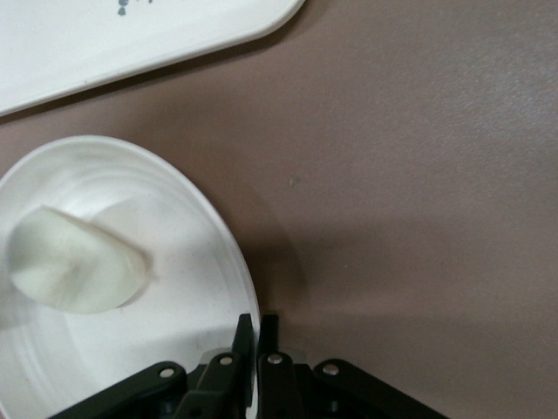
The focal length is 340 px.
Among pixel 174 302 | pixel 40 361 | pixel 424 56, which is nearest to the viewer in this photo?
pixel 424 56

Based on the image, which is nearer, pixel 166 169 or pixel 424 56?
pixel 424 56

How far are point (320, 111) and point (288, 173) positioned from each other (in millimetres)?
31

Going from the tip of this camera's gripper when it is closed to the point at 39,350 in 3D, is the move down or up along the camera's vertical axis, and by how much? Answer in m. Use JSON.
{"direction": "down", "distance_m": 0.028}

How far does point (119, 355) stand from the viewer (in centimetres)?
20.2

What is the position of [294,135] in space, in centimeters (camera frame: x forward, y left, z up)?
(15.5, -0.6, 3.4)

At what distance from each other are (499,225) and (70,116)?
23.4 cm

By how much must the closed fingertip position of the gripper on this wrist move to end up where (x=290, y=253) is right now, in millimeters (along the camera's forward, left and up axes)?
(-3, -15, 39)

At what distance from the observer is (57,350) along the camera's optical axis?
211mm

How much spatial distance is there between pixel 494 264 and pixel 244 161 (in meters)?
0.116

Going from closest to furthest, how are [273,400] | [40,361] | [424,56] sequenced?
[273,400] → [424,56] → [40,361]

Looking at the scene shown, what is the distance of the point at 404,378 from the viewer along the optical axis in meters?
0.146

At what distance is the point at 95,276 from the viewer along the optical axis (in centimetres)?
17.3

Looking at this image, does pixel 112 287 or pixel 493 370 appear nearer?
pixel 493 370

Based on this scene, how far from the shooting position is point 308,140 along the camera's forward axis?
0.153 meters

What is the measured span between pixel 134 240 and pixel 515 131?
18.8 cm

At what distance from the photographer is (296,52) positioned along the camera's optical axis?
0.151 metres

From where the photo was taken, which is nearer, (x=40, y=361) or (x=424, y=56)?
(x=424, y=56)

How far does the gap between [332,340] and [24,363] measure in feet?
0.624

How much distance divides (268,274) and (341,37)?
0.369 ft

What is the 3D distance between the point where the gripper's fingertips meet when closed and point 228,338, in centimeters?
2.1

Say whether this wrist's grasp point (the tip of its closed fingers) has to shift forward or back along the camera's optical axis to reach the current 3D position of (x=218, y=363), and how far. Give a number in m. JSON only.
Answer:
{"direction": "back", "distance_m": 0.048}

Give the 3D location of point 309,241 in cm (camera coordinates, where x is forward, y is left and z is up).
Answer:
(15.7, -1.3, -1.4)

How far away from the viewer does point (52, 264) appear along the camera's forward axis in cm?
17.2

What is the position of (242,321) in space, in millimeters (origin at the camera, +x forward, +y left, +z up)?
(151, 17, -50)

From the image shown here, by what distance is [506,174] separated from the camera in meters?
0.127

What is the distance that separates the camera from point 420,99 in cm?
13.5
